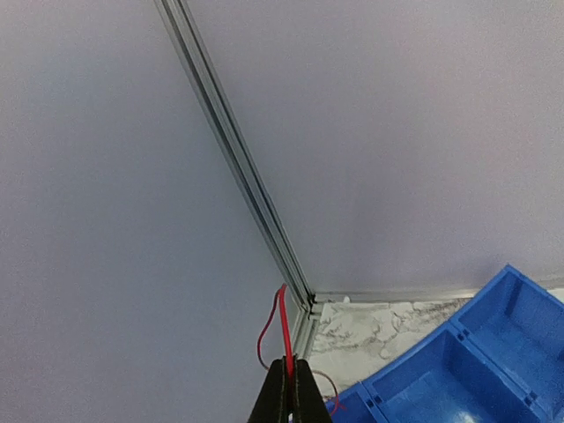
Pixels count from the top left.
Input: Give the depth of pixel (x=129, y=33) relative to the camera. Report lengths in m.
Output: Close to 0.288 metres.
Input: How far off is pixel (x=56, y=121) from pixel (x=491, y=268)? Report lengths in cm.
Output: 68.3 centimetres or so.
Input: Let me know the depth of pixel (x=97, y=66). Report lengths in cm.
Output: It's 25.4 centimetres away.
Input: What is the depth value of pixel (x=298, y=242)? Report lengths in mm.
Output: About 571 millimetres.
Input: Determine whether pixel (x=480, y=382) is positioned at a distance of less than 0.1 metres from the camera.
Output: No
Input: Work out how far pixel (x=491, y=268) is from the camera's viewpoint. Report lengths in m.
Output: Maybe 0.466 metres.
